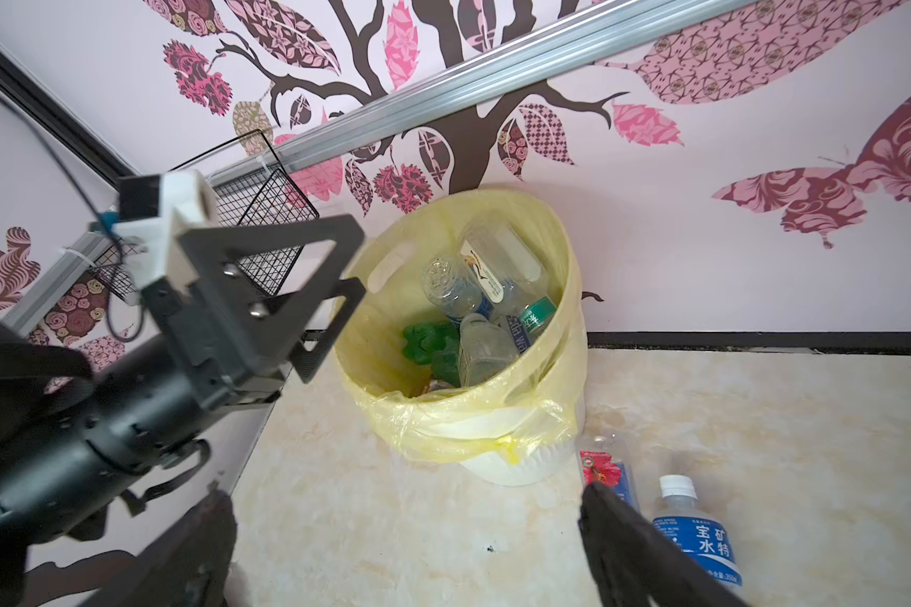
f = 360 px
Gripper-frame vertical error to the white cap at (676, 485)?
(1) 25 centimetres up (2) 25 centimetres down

2

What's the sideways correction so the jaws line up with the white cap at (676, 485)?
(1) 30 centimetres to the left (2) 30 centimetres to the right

2

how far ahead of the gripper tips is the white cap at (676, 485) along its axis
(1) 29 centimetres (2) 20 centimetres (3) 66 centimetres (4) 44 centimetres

2

